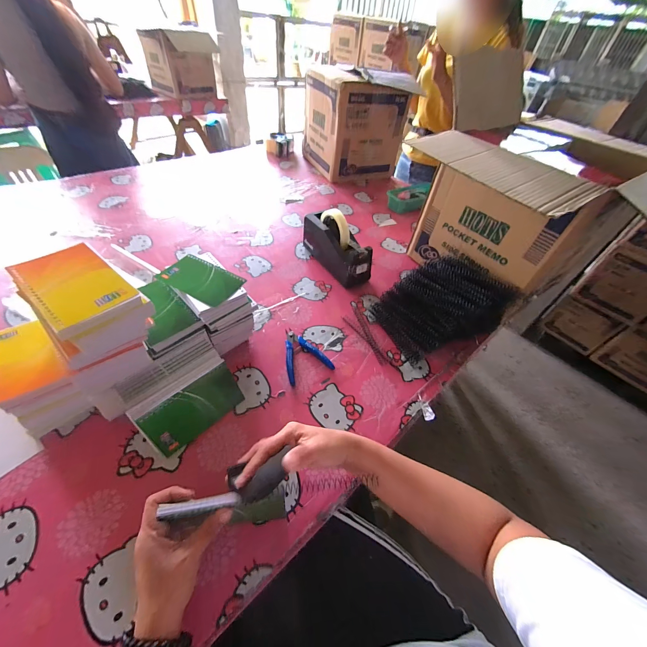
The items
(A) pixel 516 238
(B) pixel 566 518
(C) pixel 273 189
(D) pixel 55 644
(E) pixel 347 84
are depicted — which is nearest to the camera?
(D) pixel 55 644

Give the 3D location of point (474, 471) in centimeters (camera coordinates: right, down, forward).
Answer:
(77.8, 76.3, 143.3)

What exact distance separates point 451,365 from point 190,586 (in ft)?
1.64

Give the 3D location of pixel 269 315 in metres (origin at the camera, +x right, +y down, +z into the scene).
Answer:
(-0.112, -0.018, 0.581)

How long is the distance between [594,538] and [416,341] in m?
1.49

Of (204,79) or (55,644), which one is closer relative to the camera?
(55,644)

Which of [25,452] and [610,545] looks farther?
[610,545]

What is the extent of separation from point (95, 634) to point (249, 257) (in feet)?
2.10

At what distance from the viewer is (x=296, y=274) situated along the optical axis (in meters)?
0.68

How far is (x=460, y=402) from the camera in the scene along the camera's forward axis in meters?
1.46

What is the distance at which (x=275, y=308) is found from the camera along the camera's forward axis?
596 millimetres

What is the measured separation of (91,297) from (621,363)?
2136 mm

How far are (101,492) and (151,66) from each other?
2159 millimetres

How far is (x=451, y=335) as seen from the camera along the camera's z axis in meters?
0.54

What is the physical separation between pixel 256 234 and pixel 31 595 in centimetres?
72.7

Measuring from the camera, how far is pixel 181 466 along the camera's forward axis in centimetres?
38.8

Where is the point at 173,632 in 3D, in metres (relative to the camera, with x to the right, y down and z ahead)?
(-0.137, 0.282, 0.255)

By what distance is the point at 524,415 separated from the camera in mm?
1432

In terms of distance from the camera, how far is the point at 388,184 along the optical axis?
113.4 centimetres

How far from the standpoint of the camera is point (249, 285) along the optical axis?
24.69 inches

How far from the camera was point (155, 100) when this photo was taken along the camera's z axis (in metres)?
1.65

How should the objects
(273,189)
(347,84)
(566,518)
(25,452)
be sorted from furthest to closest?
1. (566,518)
2. (273,189)
3. (347,84)
4. (25,452)
